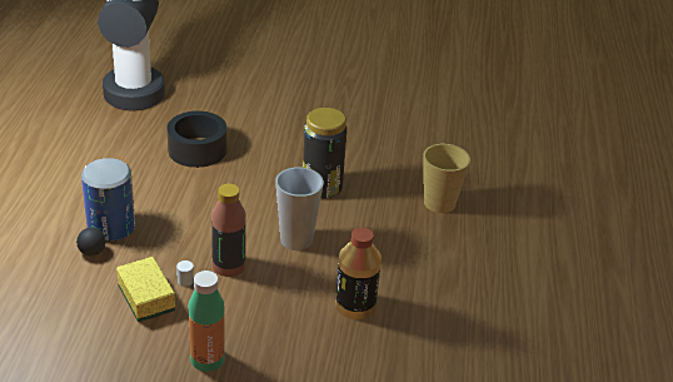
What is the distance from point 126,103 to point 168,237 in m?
0.37

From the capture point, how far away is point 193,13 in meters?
2.15

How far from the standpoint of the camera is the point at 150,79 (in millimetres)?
1858

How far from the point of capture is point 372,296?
4.709 ft

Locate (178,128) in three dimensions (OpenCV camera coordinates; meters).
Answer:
(-0.274, -0.108, 1.748)

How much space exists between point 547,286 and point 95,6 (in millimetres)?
1163

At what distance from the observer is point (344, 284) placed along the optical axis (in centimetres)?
142.2

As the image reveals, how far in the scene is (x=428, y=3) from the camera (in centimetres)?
225.0

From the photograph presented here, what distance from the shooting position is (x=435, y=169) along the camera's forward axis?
1.60 m

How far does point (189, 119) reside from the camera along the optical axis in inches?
69.24

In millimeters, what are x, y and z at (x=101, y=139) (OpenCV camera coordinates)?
(-410, -90, 1765)

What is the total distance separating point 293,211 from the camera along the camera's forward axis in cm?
150.7

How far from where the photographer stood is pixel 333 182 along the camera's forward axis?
1.65m

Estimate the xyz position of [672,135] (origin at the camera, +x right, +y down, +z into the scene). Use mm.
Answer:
(617, -101, 1881)
